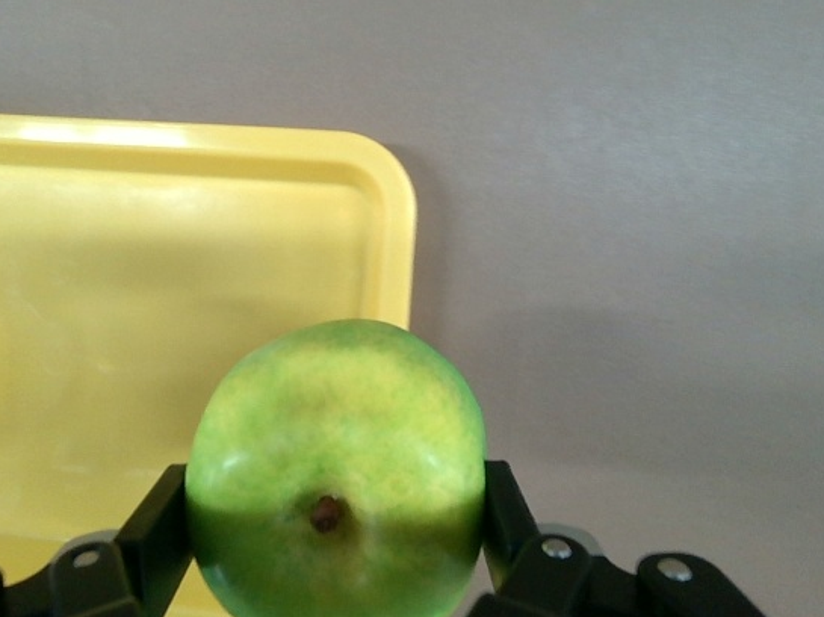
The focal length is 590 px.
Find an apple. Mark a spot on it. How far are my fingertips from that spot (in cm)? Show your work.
Where the fingertips would meet: pixel (338, 481), depth ~ 16.4 cm
Apple: pixel (334, 471), depth ~ 12.8 cm
Forward = object depth - fingertip depth = 12.8 - 16.4 = -3.6 cm
Right of the fingertips ~ 0.2 cm
Down from the fingertips ~ -1.5 cm
Straight-line distance = sqrt(forward**2 + right**2 + down**2) = sqrt((-3.6)**2 + 0.2**2 + (-1.5)**2) = 3.9 cm
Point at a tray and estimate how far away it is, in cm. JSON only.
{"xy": [89, 266], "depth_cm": 31.3}
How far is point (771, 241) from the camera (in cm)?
28.0
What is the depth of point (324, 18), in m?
0.287
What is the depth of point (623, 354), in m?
0.294
